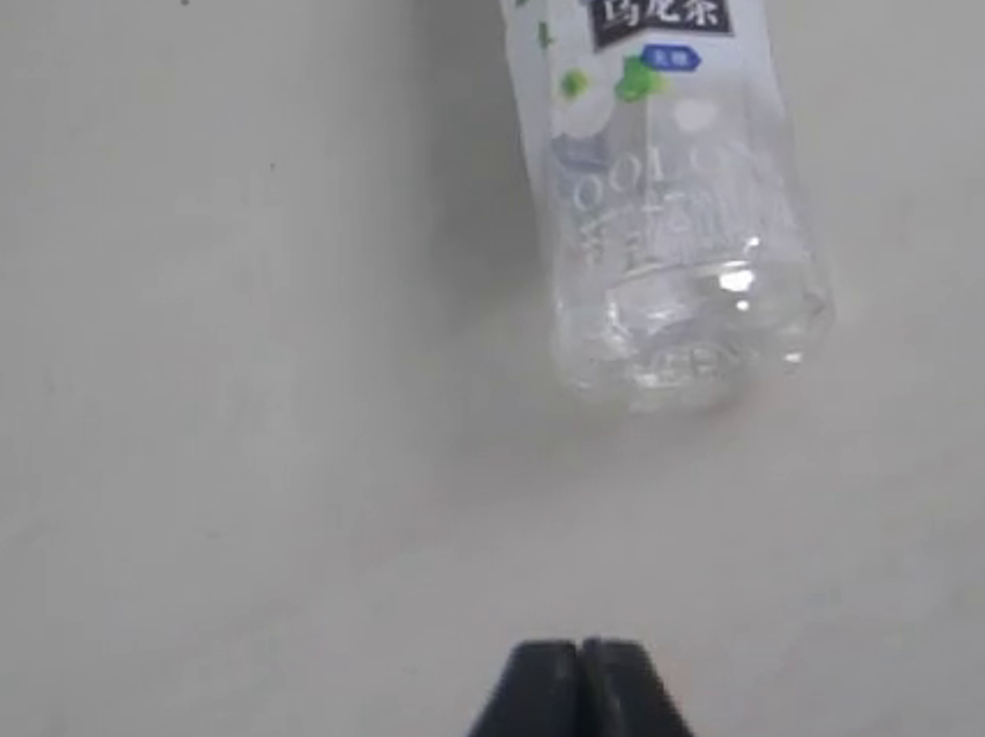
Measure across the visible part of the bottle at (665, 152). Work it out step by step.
Actual size ~ 6.0 cm
Edges: (530, 175), (790, 132)
Size in pixels = sqrt((790 - 530)**2 + (175 - 132)**2) = 264 px
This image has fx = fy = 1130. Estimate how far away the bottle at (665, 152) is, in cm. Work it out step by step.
Distance = focal length * actual size / size in pixels = 1130 * 6.0 / 264 = 25.7 cm
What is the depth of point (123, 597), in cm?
34.0
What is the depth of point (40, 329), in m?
0.372
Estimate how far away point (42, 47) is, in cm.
39.7
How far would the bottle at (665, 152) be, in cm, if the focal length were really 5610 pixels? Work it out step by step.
Distance = focal length * actual size / size in pixels = 5610 * 6.0 / 264 = 127.5 cm
